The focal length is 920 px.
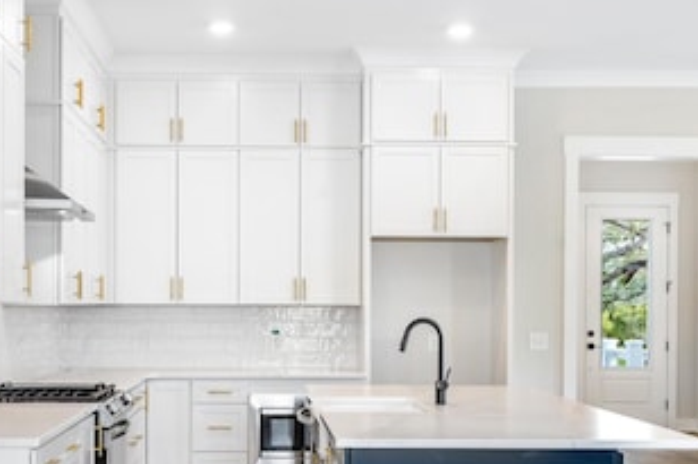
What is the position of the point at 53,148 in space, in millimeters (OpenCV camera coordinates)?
(-1521, -428, 4716)

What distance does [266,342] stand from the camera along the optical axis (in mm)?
6273

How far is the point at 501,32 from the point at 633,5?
2.52ft

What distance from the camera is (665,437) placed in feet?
9.05

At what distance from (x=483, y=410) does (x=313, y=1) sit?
2453 millimetres

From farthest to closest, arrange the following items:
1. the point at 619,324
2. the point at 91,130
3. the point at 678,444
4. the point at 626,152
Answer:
the point at 619,324, the point at 626,152, the point at 91,130, the point at 678,444

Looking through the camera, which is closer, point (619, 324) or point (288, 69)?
point (288, 69)

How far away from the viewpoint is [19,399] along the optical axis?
12.8 ft

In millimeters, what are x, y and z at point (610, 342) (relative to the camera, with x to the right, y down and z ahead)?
(2656, 1142, 9500)

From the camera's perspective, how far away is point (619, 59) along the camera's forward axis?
20.2ft

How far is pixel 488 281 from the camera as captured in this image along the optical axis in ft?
20.9

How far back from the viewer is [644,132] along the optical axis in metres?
6.45

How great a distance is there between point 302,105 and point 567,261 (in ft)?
6.74

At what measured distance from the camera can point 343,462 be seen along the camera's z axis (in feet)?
9.88

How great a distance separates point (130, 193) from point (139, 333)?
3.17ft

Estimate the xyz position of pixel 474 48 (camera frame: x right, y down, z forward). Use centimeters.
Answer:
(77, -112, 586)

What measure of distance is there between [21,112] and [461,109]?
2964 millimetres

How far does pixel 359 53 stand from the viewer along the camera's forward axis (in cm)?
586

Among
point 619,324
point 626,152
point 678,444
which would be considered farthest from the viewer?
point 619,324

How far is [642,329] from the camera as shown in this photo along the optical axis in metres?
9.56

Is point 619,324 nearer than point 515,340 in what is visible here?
No

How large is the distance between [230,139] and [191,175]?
34 centimetres

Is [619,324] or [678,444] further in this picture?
[619,324]
